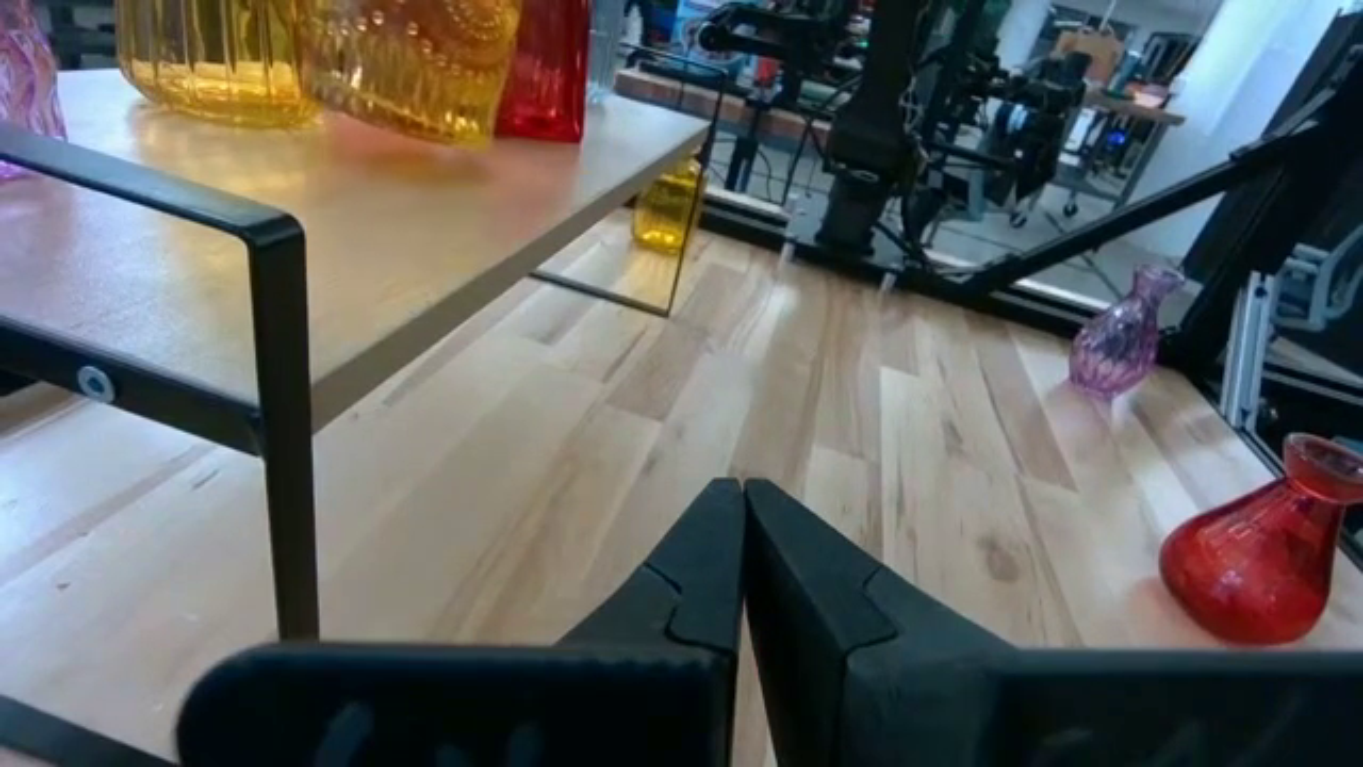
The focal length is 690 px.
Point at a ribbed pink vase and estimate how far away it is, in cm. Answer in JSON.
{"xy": [1114, 348], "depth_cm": 57.1}
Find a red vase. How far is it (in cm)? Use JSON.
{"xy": [1246, 557], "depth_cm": 33.9}
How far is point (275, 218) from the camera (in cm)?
10.4
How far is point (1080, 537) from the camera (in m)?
0.401
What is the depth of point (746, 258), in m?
0.692
